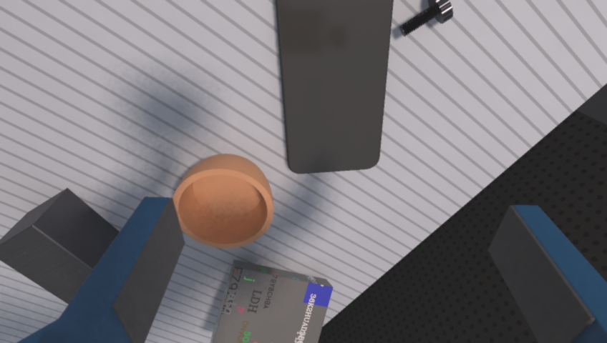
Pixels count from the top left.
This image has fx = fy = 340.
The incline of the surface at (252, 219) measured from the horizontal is 78 degrees.
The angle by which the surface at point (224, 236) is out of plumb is 4 degrees.
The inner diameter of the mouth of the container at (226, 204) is 0.07 m.
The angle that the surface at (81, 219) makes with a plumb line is 0 degrees.
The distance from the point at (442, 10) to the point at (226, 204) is 0.21 m.
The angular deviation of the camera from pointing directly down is 31 degrees.
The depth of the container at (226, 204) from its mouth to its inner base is 0.03 m.
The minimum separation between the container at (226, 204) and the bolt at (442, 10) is 0.14 m.
